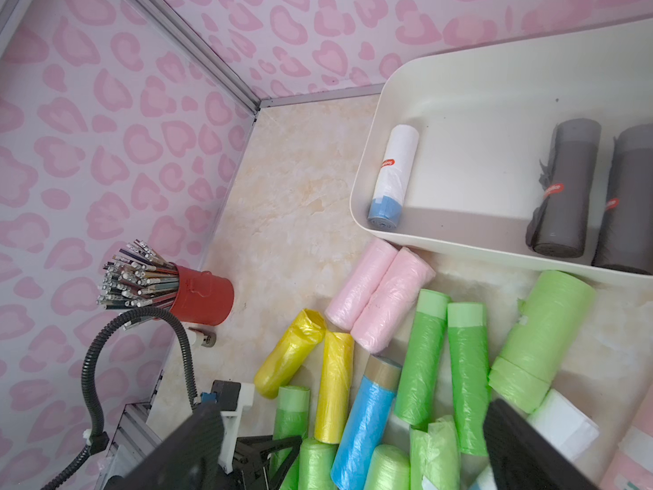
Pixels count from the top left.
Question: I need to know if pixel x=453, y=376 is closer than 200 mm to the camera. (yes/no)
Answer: no

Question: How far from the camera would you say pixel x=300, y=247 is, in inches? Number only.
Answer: 21.8

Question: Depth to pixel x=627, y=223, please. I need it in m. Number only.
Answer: 0.272

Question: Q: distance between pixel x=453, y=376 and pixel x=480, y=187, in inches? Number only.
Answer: 9.3

